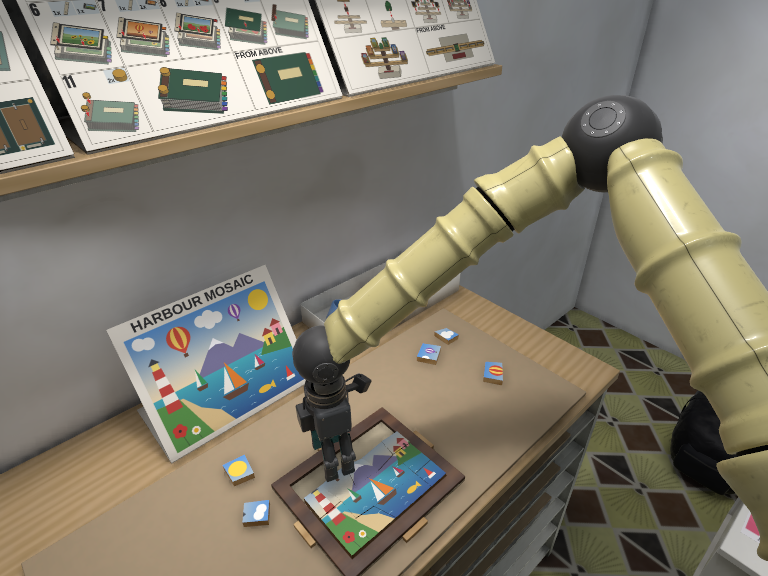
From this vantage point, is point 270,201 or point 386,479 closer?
point 386,479

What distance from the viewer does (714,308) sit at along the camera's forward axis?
0.461 m

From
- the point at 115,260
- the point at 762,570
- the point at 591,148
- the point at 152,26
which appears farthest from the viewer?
the point at 762,570

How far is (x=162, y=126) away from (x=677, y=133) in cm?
205.0

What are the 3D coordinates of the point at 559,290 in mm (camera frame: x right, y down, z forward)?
(877, 13, 2481)

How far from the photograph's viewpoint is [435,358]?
3.783 feet

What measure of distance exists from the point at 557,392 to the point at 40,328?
102.4 centimetres

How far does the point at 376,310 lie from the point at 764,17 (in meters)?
1.899

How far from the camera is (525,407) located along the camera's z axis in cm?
104.9

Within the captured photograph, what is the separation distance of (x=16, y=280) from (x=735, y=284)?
1.012m

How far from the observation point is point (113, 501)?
2.915 feet

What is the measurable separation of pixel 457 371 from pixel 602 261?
167.4cm

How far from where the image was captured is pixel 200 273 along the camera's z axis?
1.062m

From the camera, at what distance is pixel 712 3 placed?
5.821 feet

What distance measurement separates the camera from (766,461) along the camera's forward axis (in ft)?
1.303

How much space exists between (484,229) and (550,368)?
0.635 m

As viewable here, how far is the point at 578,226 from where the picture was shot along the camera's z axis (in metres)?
2.312

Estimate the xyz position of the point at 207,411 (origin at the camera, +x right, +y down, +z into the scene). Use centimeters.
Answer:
(-35.3, 24.7, 99.2)

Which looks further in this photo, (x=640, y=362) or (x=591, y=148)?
(x=640, y=362)

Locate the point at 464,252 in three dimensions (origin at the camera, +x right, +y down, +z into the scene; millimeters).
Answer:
(105, -46, 648)

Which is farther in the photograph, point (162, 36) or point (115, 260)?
point (115, 260)

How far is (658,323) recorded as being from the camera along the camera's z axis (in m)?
2.399

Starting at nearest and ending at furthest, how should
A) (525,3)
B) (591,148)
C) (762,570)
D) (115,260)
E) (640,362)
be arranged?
1. (591,148)
2. (115,260)
3. (762,570)
4. (525,3)
5. (640,362)
